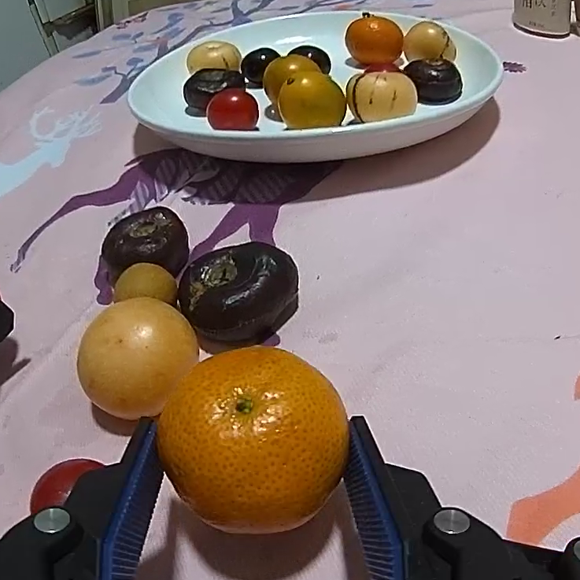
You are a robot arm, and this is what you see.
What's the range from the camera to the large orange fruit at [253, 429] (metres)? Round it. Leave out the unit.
0.10
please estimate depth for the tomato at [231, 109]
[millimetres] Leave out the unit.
266
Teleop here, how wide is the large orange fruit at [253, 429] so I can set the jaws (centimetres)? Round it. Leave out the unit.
4
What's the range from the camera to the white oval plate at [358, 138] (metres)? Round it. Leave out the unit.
0.22
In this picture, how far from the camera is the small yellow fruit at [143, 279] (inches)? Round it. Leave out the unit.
7
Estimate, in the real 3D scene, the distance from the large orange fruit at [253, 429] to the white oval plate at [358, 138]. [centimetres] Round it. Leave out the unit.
16
